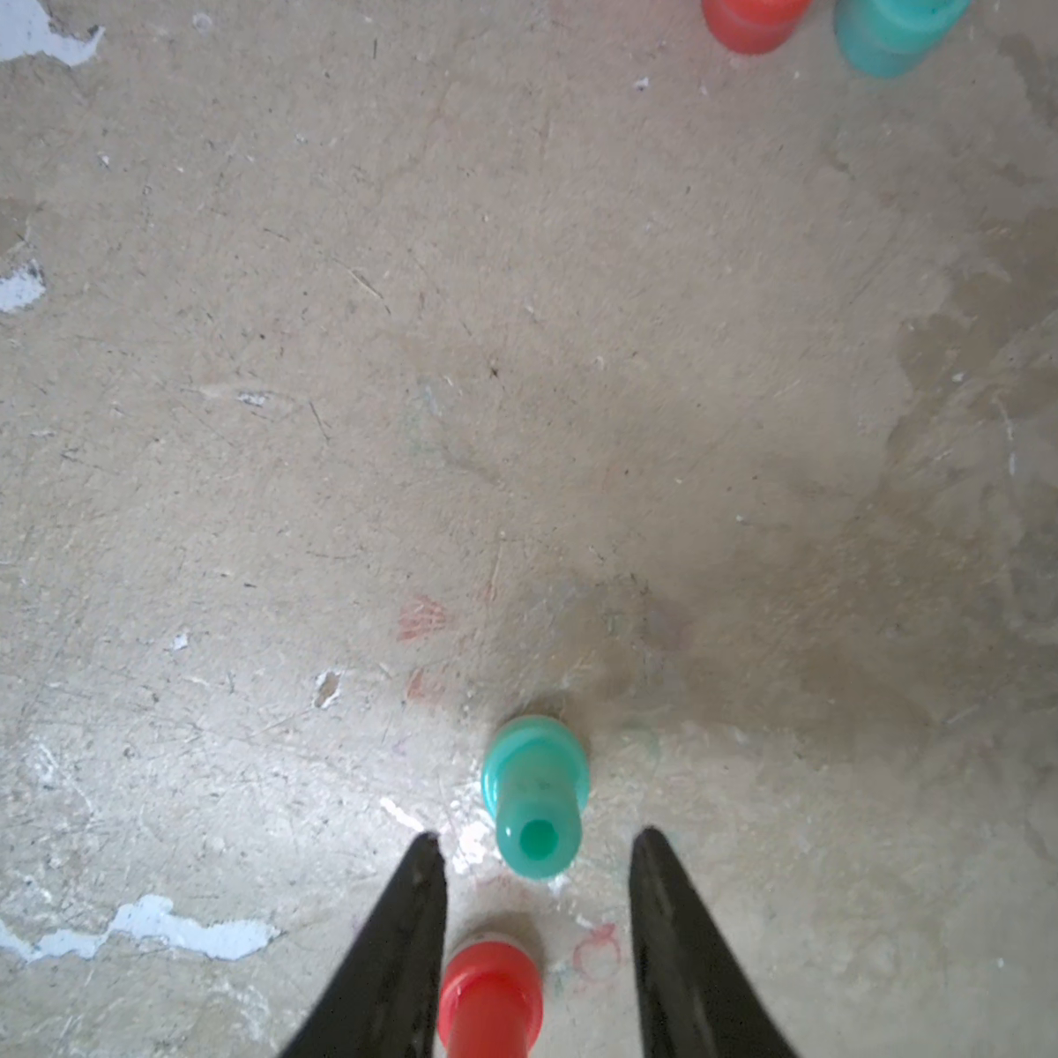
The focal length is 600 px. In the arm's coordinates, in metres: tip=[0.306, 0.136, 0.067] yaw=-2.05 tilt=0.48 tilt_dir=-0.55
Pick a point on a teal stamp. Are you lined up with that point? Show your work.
Teal stamp: at (534, 796)
Spot straight below the gripper: (533, 798)
Offset right in the picture ≈ 0.000 m
Offset up in the picture ≈ 0.000 m
Picture right, in the arm's axes = (cos(yaw), sin(yaw)) = (cos(-2.05), sin(-2.05)) = (-0.461, -0.887)
Picture up, in the arm's axes = (-sin(yaw), cos(yaw)) = (0.887, -0.461)
Move = offset right · picture right + offset up · picture up = 0.000 · (-0.461, -0.887) + 0.000 · (0.887, -0.461) = (0.000, 0.000) m
Target = tip + move = (0.306, 0.136) + (0.000, 0.000) = (0.306, 0.136) m
Length of the move = √(0.000² + 0.000²) = 0.000 m
Lined up (within 0.02 m)? 0.000 < 0.02, so yes
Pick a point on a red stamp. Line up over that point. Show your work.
Red stamp: at (490, 999)
Spot straight below the gripper: (533, 798)
Offset right in the picture ≈ -0.009 m
Offset up in the picture ≈ -0.050 m
Picture right, in the arm's axes = (cos(yaw), sin(yaw)) = (cos(-2.05), sin(-2.05)) = (-0.461, -0.887)
Picture up, in the arm's axes = (-sin(yaw), cos(yaw)) = (0.887, -0.461)
Move = offset right · picture right + offset up · picture up = -0.009 · (-0.461, -0.887) + (-0.050) · (0.887, -0.461) = (-0.040, 0.031) m
Target = tip + move = (0.306, 0.136) + (-0.040, 0.031) = (0.266, 0.167) m
Length of the move = √((-0.040)² + 0.031²) = 0.051 m
Lined up already (within 0.02 m)? 0.051 ≥ 0.02, so no
